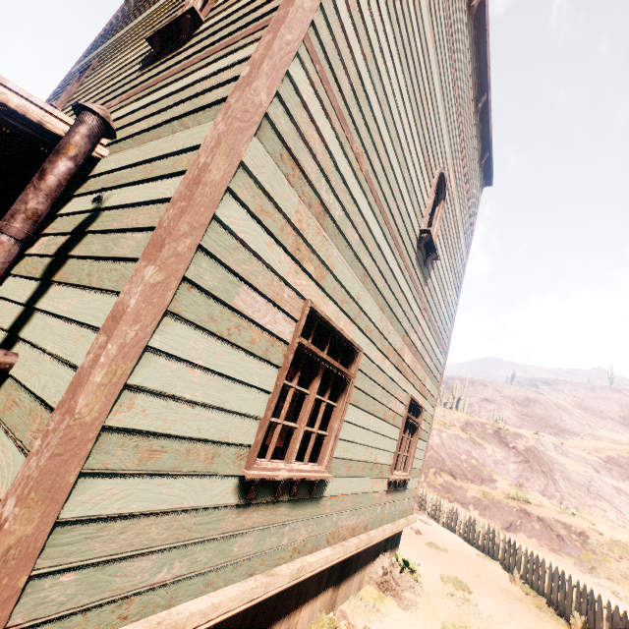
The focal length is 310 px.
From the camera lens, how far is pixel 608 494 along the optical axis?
2336cm

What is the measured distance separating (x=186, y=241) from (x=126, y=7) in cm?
1005

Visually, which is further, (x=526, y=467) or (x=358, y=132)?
(x=526, y=467)

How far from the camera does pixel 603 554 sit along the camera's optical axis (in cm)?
1459

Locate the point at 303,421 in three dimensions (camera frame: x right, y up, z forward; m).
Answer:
(-0.11, -1.05, 3.10)

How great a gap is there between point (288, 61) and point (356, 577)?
6.77 meters

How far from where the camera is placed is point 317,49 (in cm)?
255

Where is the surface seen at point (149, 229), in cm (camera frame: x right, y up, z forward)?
(-98, 51, 188)

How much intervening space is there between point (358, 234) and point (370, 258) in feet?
1.45

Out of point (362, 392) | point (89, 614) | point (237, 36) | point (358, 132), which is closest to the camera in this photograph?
point (89, 614)

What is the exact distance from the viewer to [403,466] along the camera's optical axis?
643 cm

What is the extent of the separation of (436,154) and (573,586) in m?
10.3

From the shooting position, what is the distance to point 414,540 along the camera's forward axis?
9.49 m

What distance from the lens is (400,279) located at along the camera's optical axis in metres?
4.81

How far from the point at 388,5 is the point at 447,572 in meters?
10.9

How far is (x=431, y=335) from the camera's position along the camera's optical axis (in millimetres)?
6953

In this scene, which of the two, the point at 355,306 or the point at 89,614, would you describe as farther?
the point at 355,306

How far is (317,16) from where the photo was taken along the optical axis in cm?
250

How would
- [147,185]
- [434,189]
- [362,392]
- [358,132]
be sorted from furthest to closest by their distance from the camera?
[434,189], [362,392], [358,132], [147,185]

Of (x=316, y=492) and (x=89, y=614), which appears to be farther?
(x=316, y=492)

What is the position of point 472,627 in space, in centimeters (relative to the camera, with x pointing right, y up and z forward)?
(274, -544, 547)

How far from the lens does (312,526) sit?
11.3ft

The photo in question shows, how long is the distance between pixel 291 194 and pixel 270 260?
57 cm
